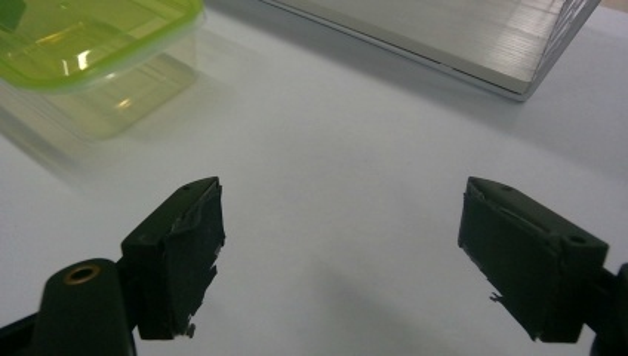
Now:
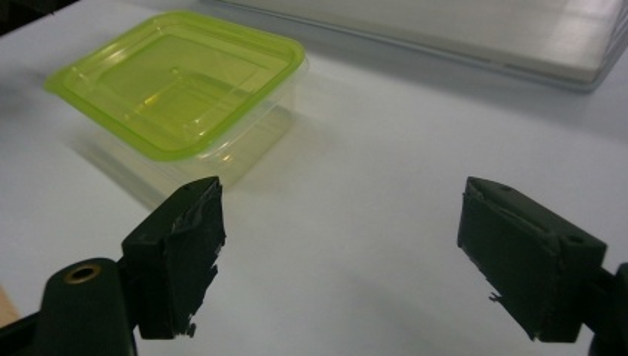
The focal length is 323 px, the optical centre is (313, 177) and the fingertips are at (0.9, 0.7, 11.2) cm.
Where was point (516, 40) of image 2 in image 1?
[463, 46]
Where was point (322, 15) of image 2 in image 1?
out of view
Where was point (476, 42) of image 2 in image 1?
[427, 42]
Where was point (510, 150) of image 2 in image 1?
[449, 147]
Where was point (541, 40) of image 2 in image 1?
[484, 50]
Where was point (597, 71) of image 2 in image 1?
[529, 84]
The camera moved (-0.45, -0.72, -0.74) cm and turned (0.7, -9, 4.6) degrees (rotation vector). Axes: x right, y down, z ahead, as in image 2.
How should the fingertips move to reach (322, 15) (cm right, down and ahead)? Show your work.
Same point in image 1: out of view, so can't triangulate
Estimated depth ≈ 29.5 cm
Right of the camera = (x − centre x) × depth / focal length = (322 − 313) × 29.5 / 323 = 0.8 cm
Down from the camera = (y − centre y) × depth / focal length = (15 − 177) × 29.5 / 323 = -14.8 cm
Offset = (right, down, depth) − fingertips = (0.8, -14.8, 29.5) − (0.9, 0.7, 11.2) = (-0.1, -15.5, 18.3) cm
Between the fingers? no
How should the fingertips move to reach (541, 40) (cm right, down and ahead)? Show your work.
Same point in image 1: (484, 50)
Lens distortion: small
Without the rotation = (484, 50) rotated by (-0.7, 9, -4.6) degrees = (542, 25)
Shift in y = 25 − 40 = -15 px
Pixels from centre = 25 − 177 = -152 px
Depth = (focal length × move down − pixels from centre × move ahead) / shift = (323 × (-0.72) − (-152) × (-0.74)) / (-15) = (-232.56 − 112.48) / (-15) = -345.04 / (-15) = 23.0 cm
Right of the camera ≈ 16.4 cm
Down from the camera ≈ -9.8 cm
Offset = (right, down, depth) − fingertips = (16.4, -9.8, 23.0) − (0.9, 0.7, 11.2) = (15.5, -10.5, 11.8) cm
Between the fingers? no
